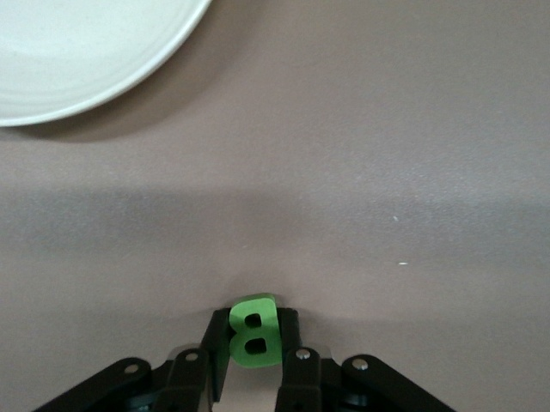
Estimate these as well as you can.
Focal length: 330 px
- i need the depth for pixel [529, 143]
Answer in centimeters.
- about 15.9cm
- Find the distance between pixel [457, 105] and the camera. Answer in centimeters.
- about 15.9cm
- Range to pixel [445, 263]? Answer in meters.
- about 0.159m
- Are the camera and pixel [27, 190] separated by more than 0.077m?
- yes
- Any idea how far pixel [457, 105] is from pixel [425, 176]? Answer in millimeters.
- about 38mm
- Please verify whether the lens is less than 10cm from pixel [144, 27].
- no
